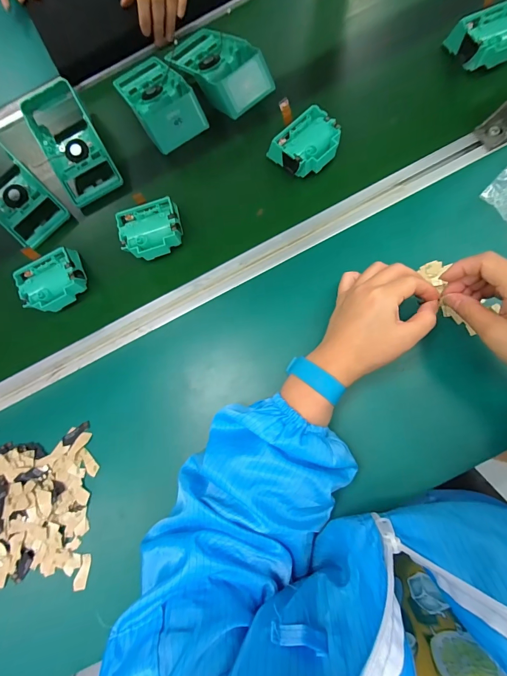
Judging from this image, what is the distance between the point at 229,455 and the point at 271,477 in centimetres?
4.1

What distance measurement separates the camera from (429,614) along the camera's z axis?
0.223 metres

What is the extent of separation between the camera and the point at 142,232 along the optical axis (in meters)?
0.419

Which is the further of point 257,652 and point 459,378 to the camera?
point 459,378

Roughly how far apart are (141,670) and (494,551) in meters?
0.245

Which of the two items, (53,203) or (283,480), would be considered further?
(53,203)

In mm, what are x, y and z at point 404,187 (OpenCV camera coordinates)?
(188, -187, 414)

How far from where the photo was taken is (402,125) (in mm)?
451

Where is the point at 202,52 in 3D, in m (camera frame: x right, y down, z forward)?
(-0.076, -0.426, 0.496)

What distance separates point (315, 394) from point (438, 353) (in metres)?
0.175

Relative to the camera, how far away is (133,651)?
23.0cm

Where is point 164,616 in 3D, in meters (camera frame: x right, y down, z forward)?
(-0.065, 0.203, 0.241)

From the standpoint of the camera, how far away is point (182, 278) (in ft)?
1.487

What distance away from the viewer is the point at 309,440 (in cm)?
29.5

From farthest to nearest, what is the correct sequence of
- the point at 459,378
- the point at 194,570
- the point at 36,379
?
the point at 36,379, the point at 459,378, the point at 194,570

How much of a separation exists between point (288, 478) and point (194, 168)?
415 mm

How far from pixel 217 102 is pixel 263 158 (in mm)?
104

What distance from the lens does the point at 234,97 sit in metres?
0.448

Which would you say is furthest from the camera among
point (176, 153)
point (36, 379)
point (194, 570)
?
point (176, 153)

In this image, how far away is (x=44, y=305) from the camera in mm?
416

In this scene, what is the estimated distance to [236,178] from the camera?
0.450 m

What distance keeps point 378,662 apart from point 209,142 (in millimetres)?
550

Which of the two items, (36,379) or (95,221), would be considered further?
(95,221)
